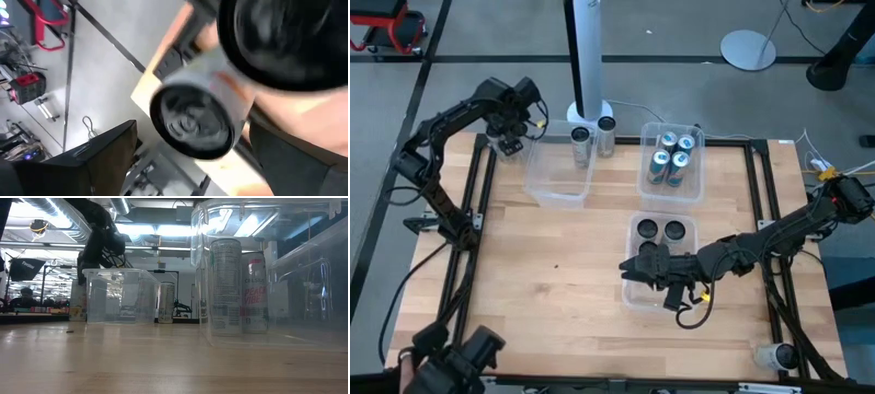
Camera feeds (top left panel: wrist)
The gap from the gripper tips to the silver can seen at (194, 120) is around 0.3 in.
